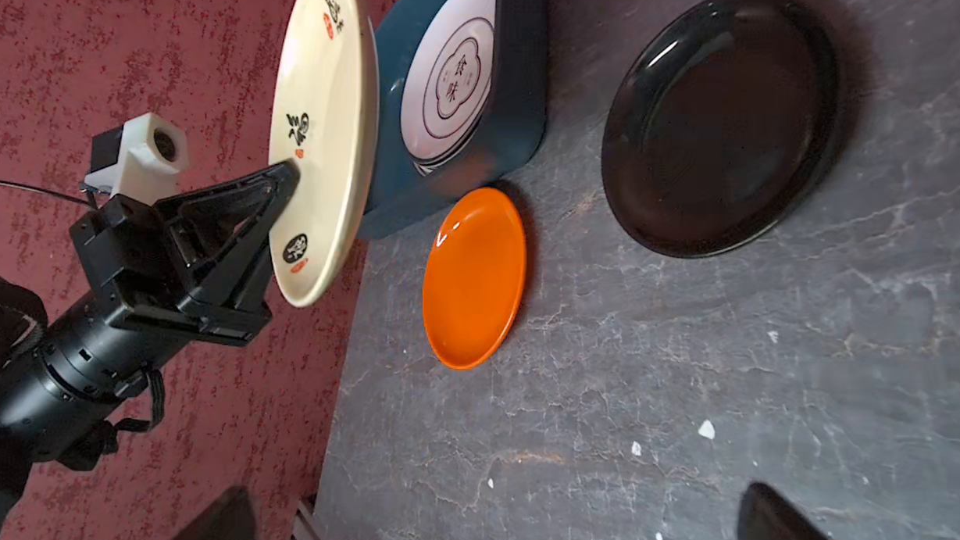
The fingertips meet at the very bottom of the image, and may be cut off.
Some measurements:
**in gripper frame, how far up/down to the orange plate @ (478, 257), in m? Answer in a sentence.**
The up/down offset of the orange plate @ (478, 257) from the tool axis, in the gripper frame, is 0.156 m down.

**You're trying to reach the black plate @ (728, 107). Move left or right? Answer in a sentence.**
Relative to my fingers, the black plate @ (728, 107) is on my right.

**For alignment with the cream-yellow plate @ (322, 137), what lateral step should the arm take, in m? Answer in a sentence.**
Lining my fingers up with the cream-yellow plate @ (322, 137) takes a sideways move of 0.084 m left.

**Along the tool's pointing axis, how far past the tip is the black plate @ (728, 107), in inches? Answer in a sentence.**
In the gripper's forward direction, the gap from the tips to the black plate @ (728, 107) measures 9.6 in.

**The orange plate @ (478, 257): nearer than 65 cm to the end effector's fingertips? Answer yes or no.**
yes

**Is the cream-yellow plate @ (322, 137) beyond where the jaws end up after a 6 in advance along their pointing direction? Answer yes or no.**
yes

